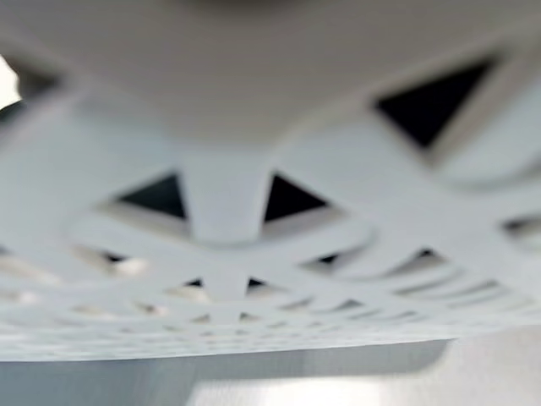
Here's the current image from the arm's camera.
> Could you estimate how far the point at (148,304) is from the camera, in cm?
6.6 centimeters.
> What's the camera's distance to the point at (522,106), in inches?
0.9 inches.
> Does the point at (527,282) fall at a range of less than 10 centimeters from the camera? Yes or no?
Yes.
